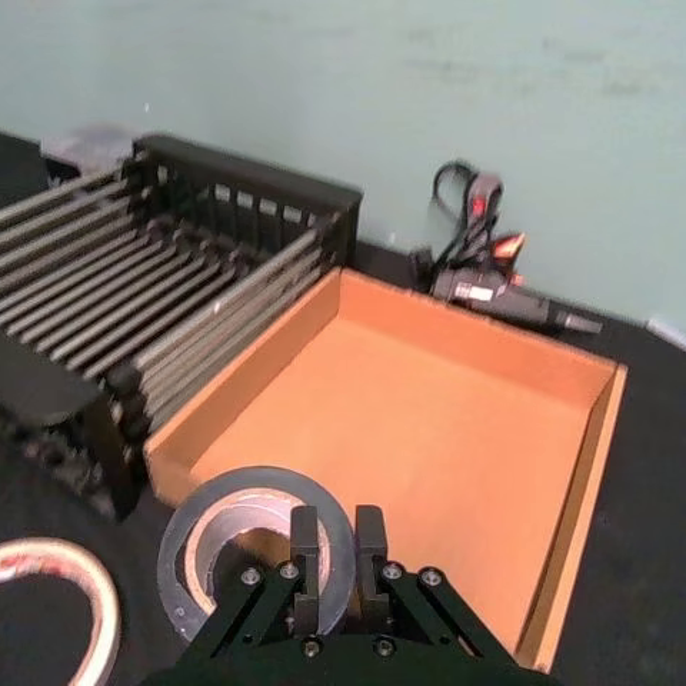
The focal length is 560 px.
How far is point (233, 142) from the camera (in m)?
0.55
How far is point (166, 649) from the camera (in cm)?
24.3
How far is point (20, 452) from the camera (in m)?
0.32
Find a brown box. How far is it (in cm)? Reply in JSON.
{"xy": [448, 418], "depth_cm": 35.3}
